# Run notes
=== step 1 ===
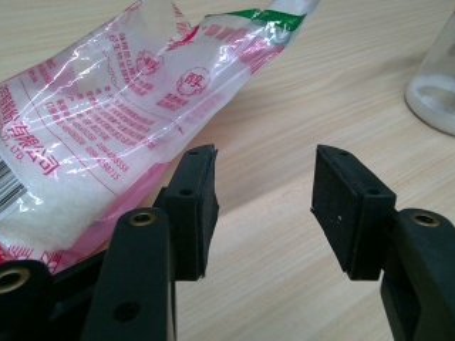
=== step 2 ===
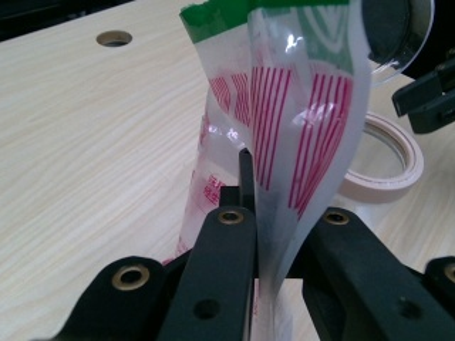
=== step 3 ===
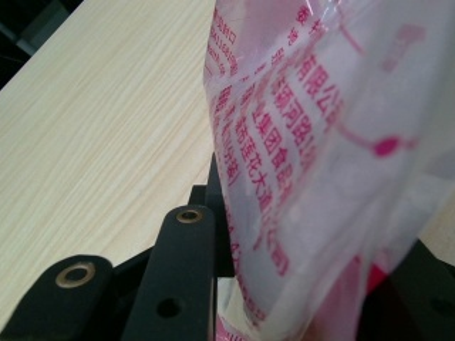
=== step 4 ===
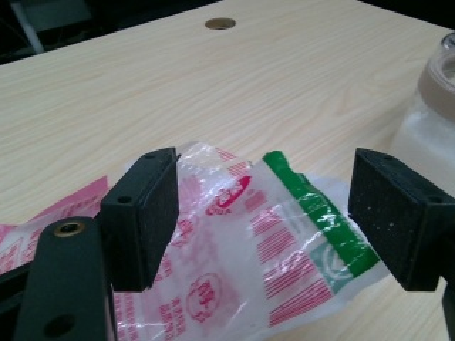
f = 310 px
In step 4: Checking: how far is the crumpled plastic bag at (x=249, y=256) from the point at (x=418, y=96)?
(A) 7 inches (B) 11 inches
(A)
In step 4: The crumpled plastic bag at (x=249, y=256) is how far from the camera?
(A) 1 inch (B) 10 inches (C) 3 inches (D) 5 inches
(D)
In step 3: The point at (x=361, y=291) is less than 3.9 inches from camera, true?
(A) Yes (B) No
(A)
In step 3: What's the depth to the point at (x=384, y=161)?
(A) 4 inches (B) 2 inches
(B)
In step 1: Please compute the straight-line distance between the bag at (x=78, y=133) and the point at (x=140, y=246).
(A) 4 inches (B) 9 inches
(A)
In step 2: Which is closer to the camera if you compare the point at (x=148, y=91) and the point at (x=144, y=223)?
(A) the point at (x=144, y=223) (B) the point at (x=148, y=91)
(A)
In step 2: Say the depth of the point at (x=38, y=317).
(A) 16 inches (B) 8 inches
(B)
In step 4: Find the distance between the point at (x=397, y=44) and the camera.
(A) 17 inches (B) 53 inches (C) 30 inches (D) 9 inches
(A)
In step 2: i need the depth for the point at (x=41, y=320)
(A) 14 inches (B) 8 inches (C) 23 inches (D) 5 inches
(B)
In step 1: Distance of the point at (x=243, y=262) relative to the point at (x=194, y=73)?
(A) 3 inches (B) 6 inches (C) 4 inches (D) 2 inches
(C)
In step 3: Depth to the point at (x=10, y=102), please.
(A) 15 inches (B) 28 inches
(A)
